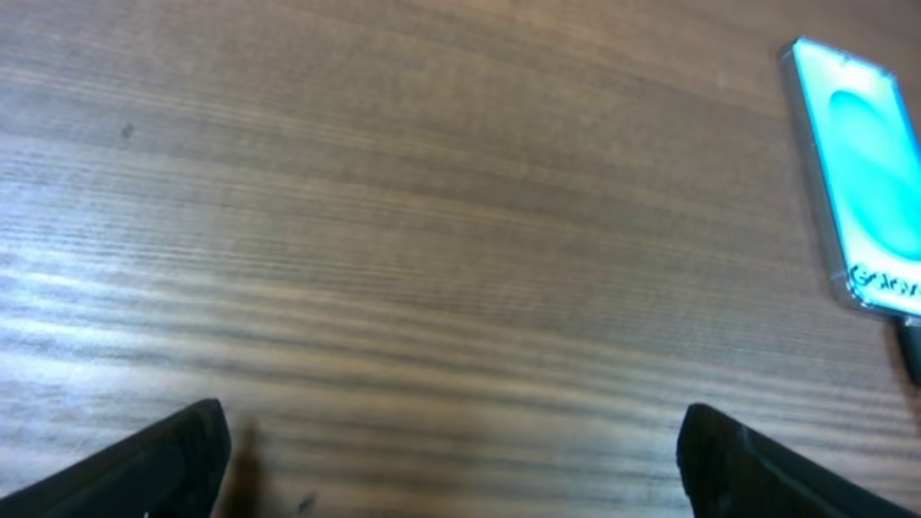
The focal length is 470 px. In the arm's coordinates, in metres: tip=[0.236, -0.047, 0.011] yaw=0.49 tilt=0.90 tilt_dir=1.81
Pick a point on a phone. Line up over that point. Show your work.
Phone: at (858, 144)
Spot straight below the gripper: (425, 431)
Gap right in the picture ≈ 0.203 m
Gap up in the picture ≈ 0.130 m
Picture right, in the arm's axes = (cos(yaw), sin(yaw)) = (cos(0.49), sin(0.49)) = (0.882, 0.471)
Picture up, in the arm's axes = (-sin(yaw), cos(yaw)) = (-0.471, 0.882)
Move = gap right × picture right + gap up × picture up = 0.203 × (0.882, 0.471) + 0.130 × (-0.471, 0.882) = (0.118, 0.210) m
Target = tip + move = (0.236, -0.047) + (0.118, 0.210) = (0.354, 0.163) m
Length of the move = √(0.118² + 0.210²) = 0.241 m
Lined up to begin with (within 0.02 m)? 0.241 ≥ 0.02, so no
